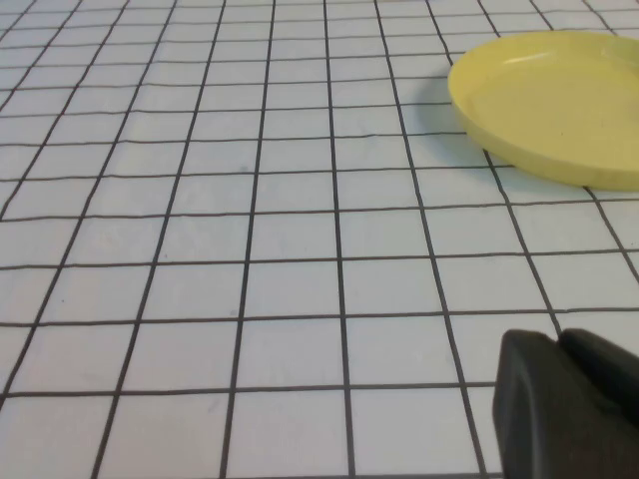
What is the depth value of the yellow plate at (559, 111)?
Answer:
41.8cm.
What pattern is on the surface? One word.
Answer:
Grid
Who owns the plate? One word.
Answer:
Unknown
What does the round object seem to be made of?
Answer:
Probably plastic
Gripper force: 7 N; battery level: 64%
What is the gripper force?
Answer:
The gripper force is 7 N.
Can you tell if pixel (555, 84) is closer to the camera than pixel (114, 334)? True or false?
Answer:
False.
